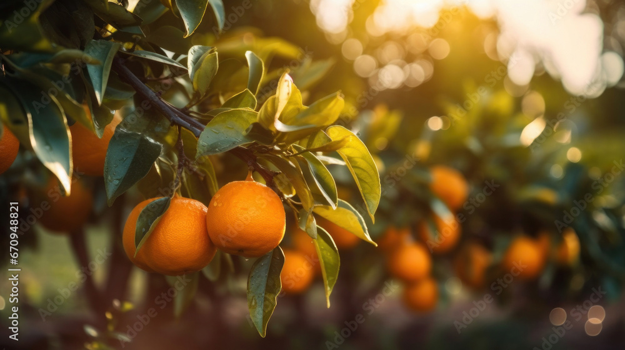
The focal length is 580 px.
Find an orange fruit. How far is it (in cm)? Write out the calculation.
Position in the image: (172, 239)
Endpoints: (124, 247), (207, 233)
Size in the image = sqrt((207 - 124)**2 + (247 - 233)**2) = 84 px
Physical size ~ 7.2 cm
Distance = focal length * physical size / size in the image = 580 * 7.2 / 84 = 49.7 cm
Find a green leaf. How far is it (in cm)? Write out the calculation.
Position in the image: (359, 166)
Endpoints: (337, 125), (374, 221)
Size in the image = sqrt((374 - 337)**2 + (221 - 125)**2) = 103 px
Physical size ~ 8.8 cm
Distance = focal length * physical size / size in the image = 580 * 8.8 / 103 = 49.6 cm
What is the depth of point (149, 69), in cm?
56.3
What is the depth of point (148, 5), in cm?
56.6
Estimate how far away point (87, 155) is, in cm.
53.0
